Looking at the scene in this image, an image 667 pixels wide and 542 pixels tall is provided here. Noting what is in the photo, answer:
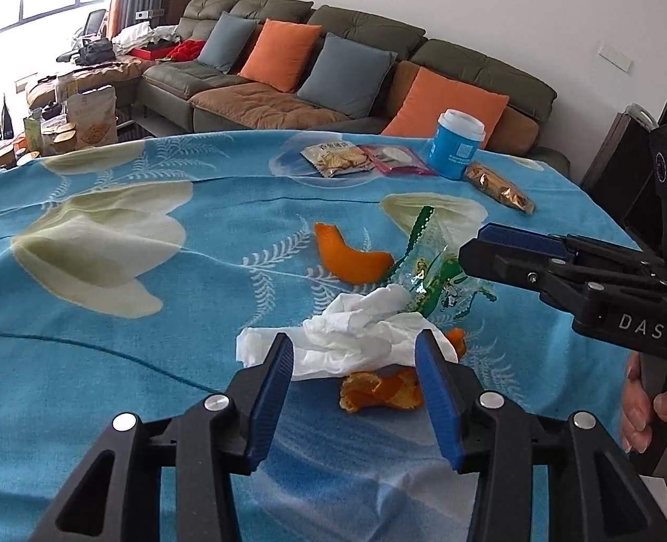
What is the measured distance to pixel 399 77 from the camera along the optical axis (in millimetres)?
1325

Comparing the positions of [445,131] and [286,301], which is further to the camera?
[445,131]

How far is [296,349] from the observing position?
0.506ft

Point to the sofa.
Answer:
[368, 27]

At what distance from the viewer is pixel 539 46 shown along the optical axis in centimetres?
107.1

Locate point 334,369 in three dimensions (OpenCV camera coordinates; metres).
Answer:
(0.000, 0.045, 0.145)

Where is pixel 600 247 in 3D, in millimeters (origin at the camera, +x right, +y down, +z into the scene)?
(158, -12, 145)

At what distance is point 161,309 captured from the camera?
168 millimetres

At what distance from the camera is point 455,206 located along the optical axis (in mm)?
327

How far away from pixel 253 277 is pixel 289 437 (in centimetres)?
10.1

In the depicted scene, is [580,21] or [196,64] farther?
[196,64]

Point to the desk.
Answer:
(86, 418)

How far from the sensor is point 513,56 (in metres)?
1.178

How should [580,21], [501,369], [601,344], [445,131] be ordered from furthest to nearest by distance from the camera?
[580,21], [445,131], [601,344], [501,369]

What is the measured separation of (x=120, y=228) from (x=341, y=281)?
0.547 feet

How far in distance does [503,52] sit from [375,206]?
5.234 ft

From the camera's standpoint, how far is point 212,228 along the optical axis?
22.4cm

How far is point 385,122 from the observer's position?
1.389 metres

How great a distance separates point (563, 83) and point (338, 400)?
176.5 cm
